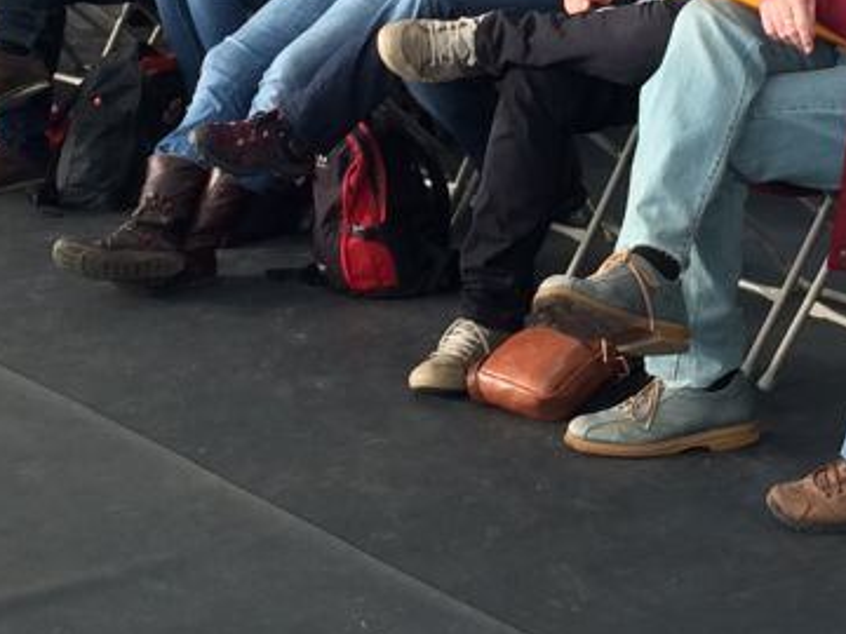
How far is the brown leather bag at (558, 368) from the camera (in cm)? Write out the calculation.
Opposite edges: (467, 393), (628, 362)
Physical size ≈ 27.3 cm
Size in pixels = √((628 - 467)² + (393 - 362)²) = 164 px
Focal length ≈ 2310 px
Distance from the camera = focal length × physical size / size in pixels = 2310 × 27.3 / 164 = 384.5 cm
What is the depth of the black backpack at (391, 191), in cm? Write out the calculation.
Opposite edges: (383, 107), (383, 297)
Physical size ≈ 37.4 cm
Size in pixels = 297 - 107 = 190 px
Distance from the camera = focal length × physical size / size in pixels = 2310 × 37.4 / 190 = 454.7 cm
